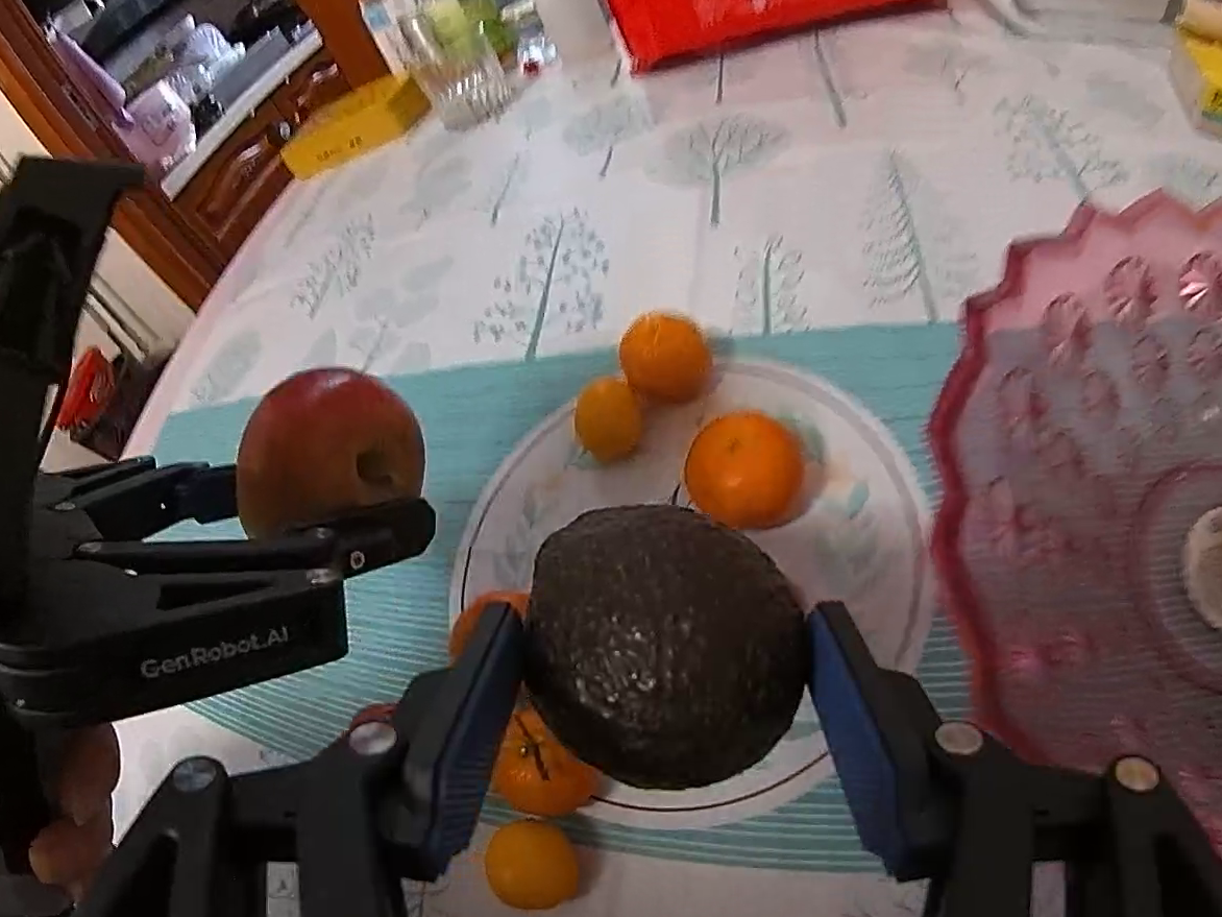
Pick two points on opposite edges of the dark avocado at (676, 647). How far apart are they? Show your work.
True size ≈ 5.1 cm
Opposite edges: (526, 647), (808, 647)
Size in the image = 808 − 526 = 282 px
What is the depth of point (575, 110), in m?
0.494
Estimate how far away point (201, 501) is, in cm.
17.2
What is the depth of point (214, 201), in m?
1.167
